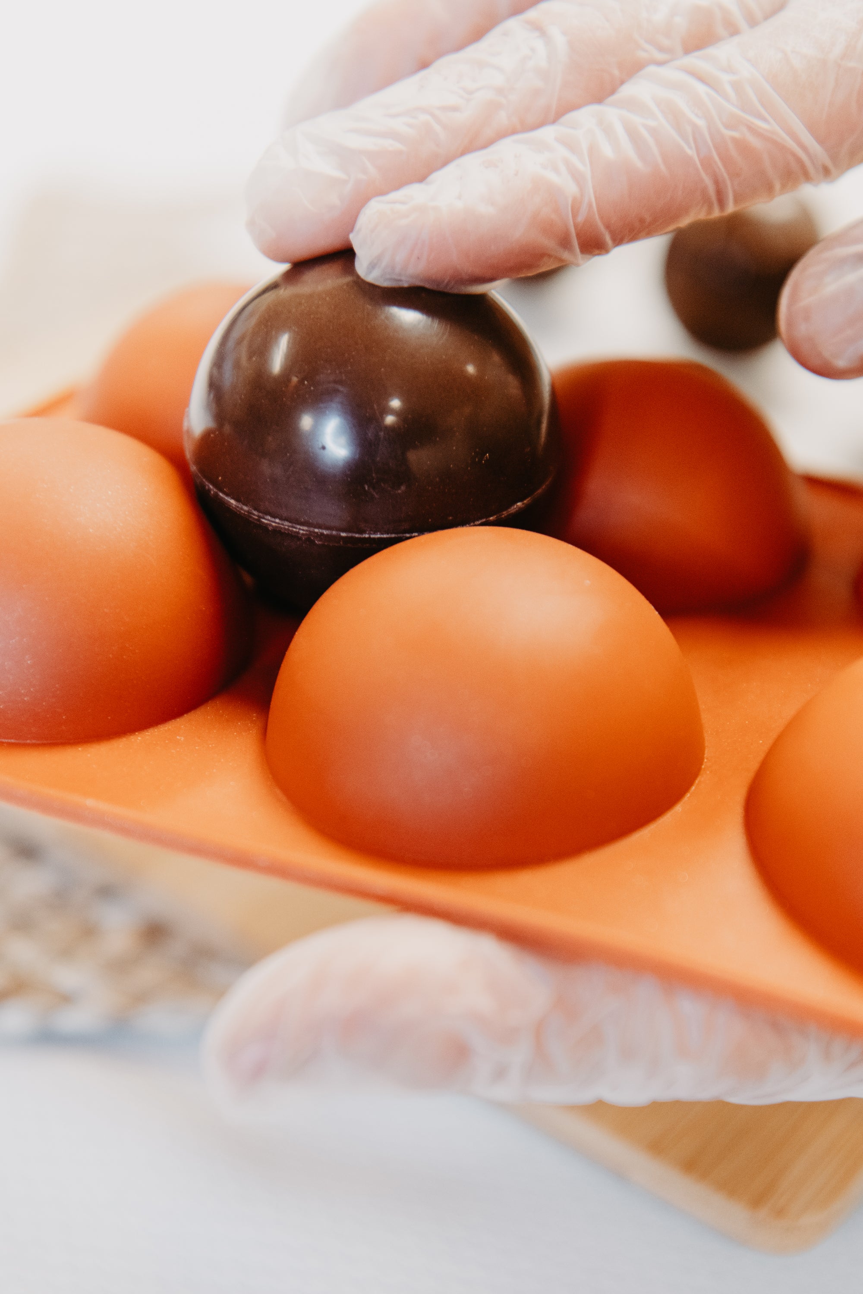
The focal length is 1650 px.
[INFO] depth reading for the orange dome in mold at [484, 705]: 25.9 cm
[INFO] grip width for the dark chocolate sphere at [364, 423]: 6.5 cm
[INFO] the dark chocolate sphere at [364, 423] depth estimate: 28.5 cm
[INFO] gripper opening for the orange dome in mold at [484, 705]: 6.8 cm
